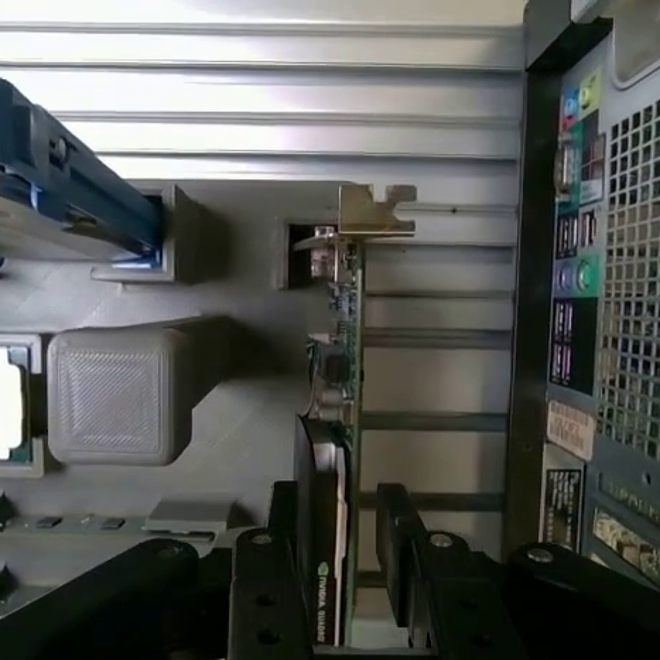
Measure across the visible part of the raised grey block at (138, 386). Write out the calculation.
Actual size ≈ 2.9 cm
Opposite edges: (137, 325), (140, 464)
Apparent size = √((140 - 137)² + (464 - 325)²) = 139 px
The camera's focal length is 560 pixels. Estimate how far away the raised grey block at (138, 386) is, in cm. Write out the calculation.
Distance from the camera = focal length · actual size / apparent size = 560 · 2.9 / 139 = 11.7 cm
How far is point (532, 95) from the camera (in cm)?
23.2
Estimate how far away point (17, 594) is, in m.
0.261
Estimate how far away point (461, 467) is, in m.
0.265
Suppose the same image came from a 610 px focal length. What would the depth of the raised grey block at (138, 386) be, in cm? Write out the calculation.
Distance from the camera = focal length · actual size / apparent size = 610 · 2.9 / 139 = 12.7 cm
